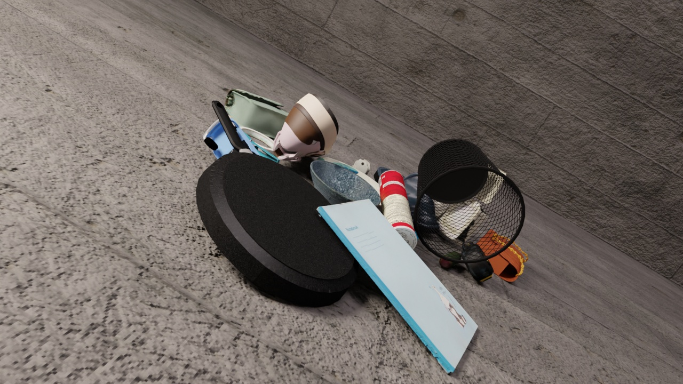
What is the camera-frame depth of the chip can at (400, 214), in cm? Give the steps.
Edges: (392, 170), (412, 249)
Actual size parallel to the image plane ≈ 14.4 cm
Apparent size = sqrt((412 - 392)^2 + (249 - 170)^2) = 81 px
Focal length ≈ 490 px
Distance from the camera = focal length * actual size / apparent size = 490 * 14.4 / 81 = 87.1 cm
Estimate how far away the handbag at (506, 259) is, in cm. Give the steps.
Edges: (480, 239), (522, 272)
Actual size parallel to the image plane ≈ 12.2 cm
Apparent size = sqrt((522 - 480)^2 + (272 - 239)^2) = 53 px
Distance from the camera = focal length * actual size / apparent size = 490 * 12.2 / 53 = 112.8 cm
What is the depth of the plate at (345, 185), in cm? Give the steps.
Edges: (311, 180), (378, 184)
Actual size parallel to the image plane ≈ 13.3 cm
Apparent size = sqrt((378 - 311)^2 + (184 - 180)^2) = 67 px
Distance from the camera = focal length * actual size / apparent size = 490 * 13.3 / 67 = 97.3 cm
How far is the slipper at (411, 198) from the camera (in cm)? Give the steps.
Edges: (377, 168), (438, 228)
Actual size parallel to the image plane ≈ 19.0 cm
Apparent size = sqrt((438 - 377)^2 + (228 - 168)^2) = 86 px
Distance from the camera = focal length * actual size / apparent size = 490 * 19.0 / 86 = 108.3 cm
